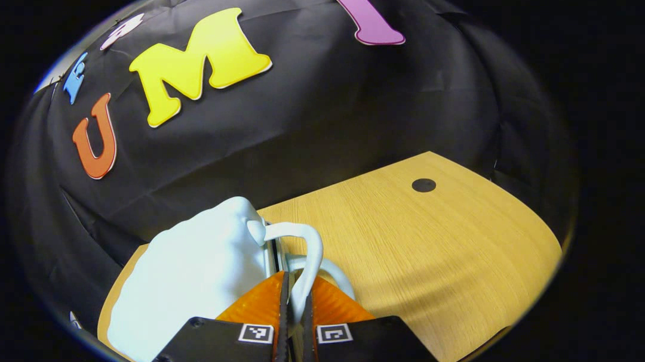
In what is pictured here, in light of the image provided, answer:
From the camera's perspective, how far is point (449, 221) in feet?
0.873

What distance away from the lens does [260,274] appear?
13.2cm

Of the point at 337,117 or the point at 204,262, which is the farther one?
the point at 337,117

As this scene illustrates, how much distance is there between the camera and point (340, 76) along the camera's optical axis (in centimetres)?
33.7

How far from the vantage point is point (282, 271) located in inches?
5.17

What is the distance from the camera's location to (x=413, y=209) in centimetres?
31.8

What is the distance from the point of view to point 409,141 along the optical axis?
43.1 centimetres

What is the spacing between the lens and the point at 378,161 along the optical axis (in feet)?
1.447

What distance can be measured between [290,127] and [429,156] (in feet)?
1.186

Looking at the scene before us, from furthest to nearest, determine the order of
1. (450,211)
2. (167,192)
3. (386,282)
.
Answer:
1. (167,192)
2. (450,211)
3. (386,282)

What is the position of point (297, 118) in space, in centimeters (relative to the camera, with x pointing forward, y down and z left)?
(36.2, -14.5, 4.8)

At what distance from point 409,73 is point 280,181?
434 millimetres

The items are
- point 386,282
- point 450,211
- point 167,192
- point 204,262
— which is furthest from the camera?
point 167,192

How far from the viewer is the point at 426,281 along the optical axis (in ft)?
0.634

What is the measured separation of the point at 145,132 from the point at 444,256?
26.74 inches

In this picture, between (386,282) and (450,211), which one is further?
(450,211)

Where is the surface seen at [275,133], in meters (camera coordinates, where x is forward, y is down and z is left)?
(0.368, -0.111, 0.093)

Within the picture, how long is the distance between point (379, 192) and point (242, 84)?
382 millimetres

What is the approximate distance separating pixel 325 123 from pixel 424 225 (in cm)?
28.9

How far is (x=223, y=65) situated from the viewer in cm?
28.6

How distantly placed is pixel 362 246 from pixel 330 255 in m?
0.054

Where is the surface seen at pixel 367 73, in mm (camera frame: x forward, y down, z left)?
(340, -265, -105)
